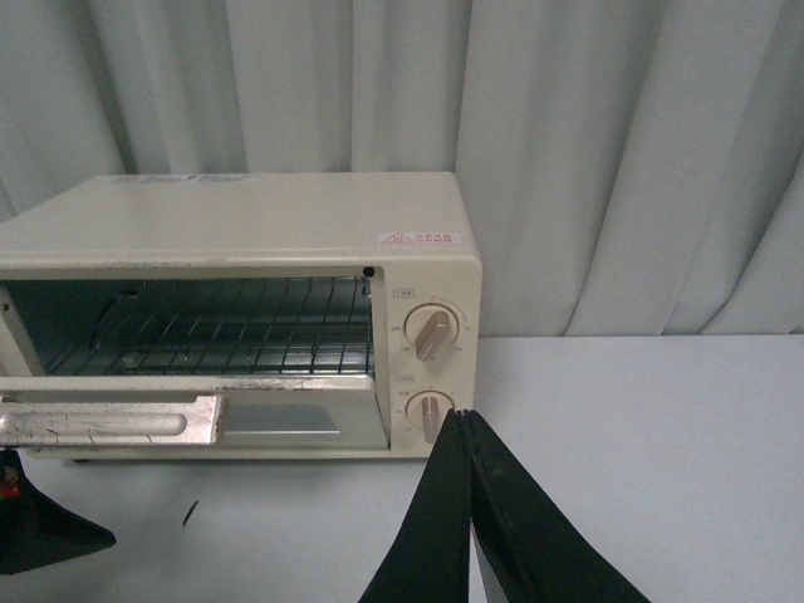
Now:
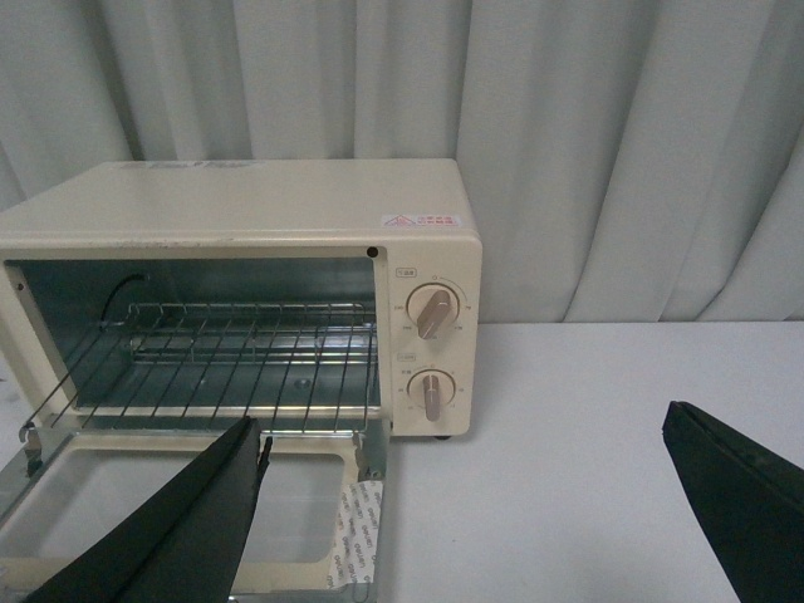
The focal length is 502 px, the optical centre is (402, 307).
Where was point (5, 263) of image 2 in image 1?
out of view
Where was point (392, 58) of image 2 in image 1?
[390, 70]
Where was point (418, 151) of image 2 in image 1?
[417, 164]
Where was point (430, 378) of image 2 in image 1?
[428, 400]
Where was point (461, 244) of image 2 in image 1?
[460, 264]
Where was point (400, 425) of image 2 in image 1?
[398, 446]
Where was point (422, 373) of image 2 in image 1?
[421, 395]
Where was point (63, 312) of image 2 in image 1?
[51, 331]
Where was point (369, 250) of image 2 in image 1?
[366, 270]
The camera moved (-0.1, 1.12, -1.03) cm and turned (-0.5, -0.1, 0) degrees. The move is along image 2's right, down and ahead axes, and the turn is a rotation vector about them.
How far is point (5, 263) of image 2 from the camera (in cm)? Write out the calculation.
Match in image 1: out of view, so can't triangulate
Depth by eye ≈ 33.8 cm
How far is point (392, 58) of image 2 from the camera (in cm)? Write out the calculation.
Match in image 1: (390, 70)
Lens distortion: small
With the camera's turn undone = (390, 70) rotated by (0.5, 0.1, 0) degrees = (391, 65)
Disparity in y = 65 − 58 = 7 px, too small to triangulate
Depth by eye ≈ 44.6 cm
